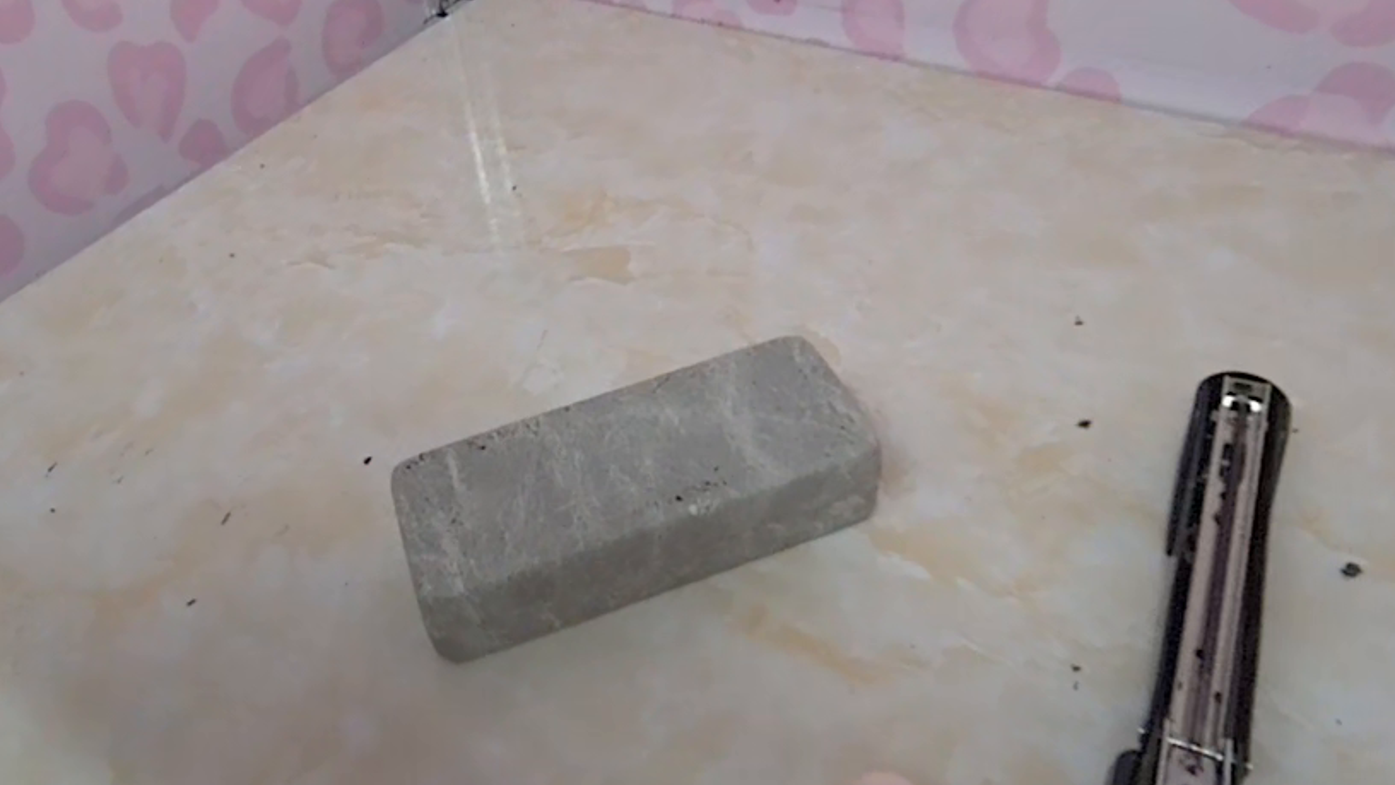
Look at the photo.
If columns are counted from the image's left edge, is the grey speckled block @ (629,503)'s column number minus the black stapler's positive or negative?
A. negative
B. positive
A.
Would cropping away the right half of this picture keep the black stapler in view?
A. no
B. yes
A.
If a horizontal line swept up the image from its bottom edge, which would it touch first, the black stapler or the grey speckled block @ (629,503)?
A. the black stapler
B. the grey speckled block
A.
